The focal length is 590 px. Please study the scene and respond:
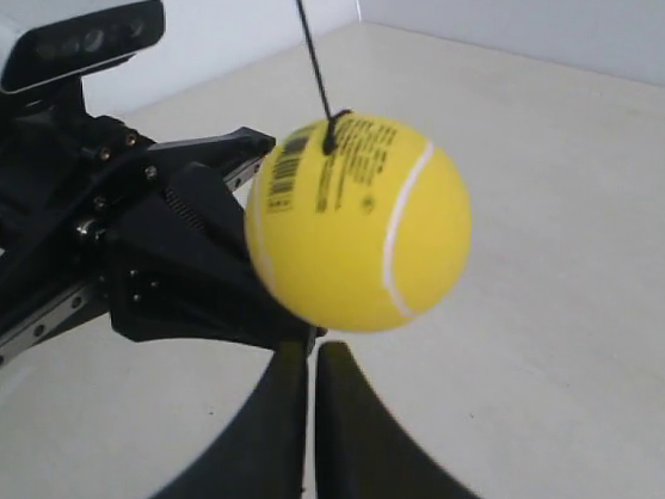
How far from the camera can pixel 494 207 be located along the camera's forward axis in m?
0.484

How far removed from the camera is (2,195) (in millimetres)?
195

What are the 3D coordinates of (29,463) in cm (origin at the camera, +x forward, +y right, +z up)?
(36.4, -18.6, -13.1)

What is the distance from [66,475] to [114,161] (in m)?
0.239

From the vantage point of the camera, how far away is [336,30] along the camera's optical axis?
993 millimetres

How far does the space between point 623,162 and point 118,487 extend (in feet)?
1.466

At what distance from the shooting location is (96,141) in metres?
0.196

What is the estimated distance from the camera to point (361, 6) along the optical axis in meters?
0.982

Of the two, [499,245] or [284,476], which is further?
[499,245]

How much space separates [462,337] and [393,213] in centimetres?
27.3

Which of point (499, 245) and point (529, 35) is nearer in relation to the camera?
point (499, 245)

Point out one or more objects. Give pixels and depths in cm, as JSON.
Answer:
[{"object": "ball", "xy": [355, 221], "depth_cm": 11.8}]

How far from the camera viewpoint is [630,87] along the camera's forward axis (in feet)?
1.992

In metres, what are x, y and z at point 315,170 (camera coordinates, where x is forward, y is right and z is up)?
(0.122, -0.003, 0.017)

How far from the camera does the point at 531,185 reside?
49.8cm

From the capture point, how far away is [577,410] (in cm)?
31.6

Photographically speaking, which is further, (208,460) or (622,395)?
(622,395)

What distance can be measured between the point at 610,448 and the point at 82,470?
0.950ft
